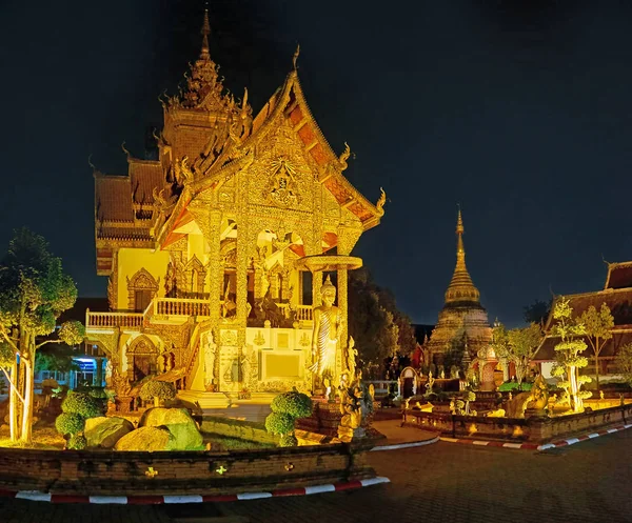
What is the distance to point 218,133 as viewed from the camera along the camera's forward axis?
21203 millimetres

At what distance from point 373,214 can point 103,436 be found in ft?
41.3

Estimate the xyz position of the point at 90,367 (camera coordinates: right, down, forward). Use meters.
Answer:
(-12.63, 5.94, 37.78)

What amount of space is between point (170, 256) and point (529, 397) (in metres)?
13.8

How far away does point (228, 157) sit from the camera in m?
18.9

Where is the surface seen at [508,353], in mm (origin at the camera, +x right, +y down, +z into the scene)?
(11231, 5354, 39500)

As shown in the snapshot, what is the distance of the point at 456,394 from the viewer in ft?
98.9

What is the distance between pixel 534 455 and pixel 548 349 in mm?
32455

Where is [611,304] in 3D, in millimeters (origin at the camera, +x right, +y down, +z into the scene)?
(18996, 2777, 43469)

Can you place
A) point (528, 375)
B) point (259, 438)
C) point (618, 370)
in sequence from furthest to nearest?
1. point (528, 375)
2. point (618, 370)
3. point (259, 438)

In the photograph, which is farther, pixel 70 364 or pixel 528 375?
pixel 528 375

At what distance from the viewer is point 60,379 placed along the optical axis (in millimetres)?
36219

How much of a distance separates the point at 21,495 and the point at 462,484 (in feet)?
18.2

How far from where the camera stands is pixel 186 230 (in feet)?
72.9

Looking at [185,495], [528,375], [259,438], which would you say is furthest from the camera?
[528,375]

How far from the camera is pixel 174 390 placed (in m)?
11.2

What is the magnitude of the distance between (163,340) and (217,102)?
10.4 metres

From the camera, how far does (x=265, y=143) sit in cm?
1966

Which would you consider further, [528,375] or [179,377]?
[528,375]

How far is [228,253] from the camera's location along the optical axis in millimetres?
22688

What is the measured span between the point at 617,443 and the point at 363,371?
19968mm

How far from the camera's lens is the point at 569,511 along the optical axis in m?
7.51

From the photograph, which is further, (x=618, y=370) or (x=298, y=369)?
(x=618, y=370)
